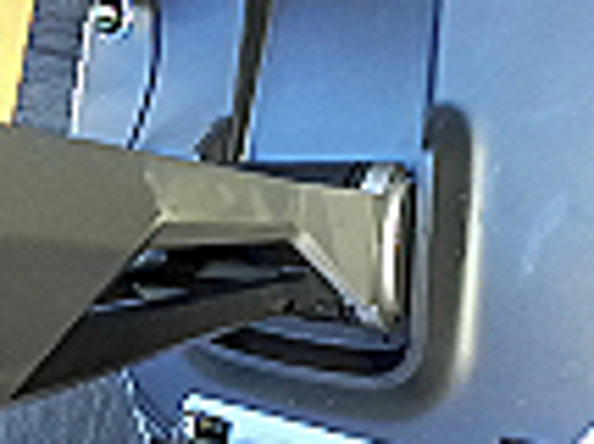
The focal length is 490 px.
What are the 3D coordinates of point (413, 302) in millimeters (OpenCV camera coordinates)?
(88, 61, 378)

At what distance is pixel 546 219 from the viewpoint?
0.376m

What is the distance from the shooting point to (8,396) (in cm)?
11.5

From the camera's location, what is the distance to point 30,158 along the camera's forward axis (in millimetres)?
117

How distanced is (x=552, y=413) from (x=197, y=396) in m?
0.300

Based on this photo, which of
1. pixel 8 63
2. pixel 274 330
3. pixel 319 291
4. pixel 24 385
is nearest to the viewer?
pixel 24 385

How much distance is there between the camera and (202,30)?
0.523 meters

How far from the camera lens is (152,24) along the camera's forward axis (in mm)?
547

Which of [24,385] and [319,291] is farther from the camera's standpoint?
[319,291]

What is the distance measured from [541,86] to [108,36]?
0.465m

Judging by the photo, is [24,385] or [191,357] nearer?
[24,385]

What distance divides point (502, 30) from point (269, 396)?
1.203 ft

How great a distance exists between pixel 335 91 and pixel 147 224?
1.190ft

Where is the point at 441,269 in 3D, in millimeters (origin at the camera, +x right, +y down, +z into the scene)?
(111, 37, 386)

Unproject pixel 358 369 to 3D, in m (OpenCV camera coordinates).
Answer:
(0.050, 0.122, 0.407)

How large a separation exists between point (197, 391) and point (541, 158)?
365mm

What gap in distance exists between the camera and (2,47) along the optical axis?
3.216 feet

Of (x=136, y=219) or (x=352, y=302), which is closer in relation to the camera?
(x=136, y=219)

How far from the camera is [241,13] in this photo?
0.506 metres

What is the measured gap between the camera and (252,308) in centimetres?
24.3

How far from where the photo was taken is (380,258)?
0.343 meters

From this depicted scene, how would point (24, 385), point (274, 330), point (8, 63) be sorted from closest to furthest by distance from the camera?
1. point (24, 385)
2. point (274, 330)
3. point (8, 63)

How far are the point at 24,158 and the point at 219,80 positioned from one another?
412 millimetres
